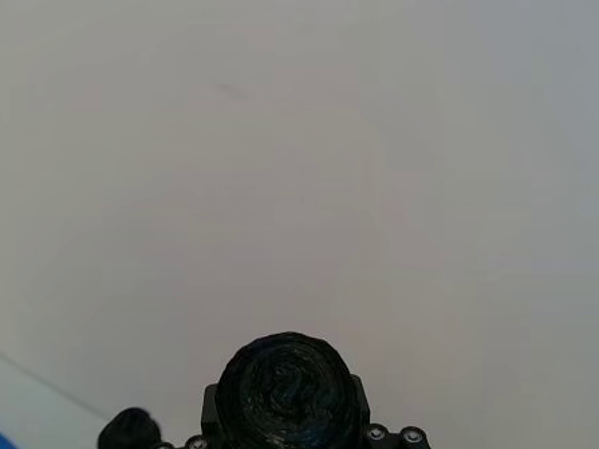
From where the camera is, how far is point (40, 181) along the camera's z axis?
1.649 feet

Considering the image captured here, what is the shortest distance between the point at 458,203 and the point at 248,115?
16.1 centimetres

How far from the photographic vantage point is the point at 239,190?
0.40m

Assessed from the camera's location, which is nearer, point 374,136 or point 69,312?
point 374,136

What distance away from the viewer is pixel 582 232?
30.8 cm

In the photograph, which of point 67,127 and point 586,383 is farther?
point 67,127

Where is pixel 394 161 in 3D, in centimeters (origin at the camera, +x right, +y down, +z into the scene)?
(6.1, -4.1, 34.8)

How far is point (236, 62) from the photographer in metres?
0.38

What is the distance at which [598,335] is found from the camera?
315 mm

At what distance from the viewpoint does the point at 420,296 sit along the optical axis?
35.8 cm

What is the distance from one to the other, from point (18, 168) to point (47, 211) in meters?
0.06

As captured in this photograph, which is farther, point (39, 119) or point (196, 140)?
point (39, 119)

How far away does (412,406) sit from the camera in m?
0.38

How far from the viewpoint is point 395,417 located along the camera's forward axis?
383 millimetres

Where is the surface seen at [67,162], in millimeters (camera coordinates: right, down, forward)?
(-216, -58, 482)

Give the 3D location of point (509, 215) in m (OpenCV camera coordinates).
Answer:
(0.126, -0.006, 0.323)

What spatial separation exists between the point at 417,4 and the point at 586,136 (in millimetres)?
122

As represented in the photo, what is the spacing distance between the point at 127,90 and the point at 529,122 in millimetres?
306

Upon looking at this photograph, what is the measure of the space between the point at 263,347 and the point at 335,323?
25.5 centimetres

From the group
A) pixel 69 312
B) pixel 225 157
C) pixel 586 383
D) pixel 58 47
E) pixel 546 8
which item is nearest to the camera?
pixel 546 8

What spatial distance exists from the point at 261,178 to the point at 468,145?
14.7 cm

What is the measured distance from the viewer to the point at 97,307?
0.50 m

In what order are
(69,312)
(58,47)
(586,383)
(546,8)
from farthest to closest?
(69,312) → (58,47) → (586,383) → (546,8)
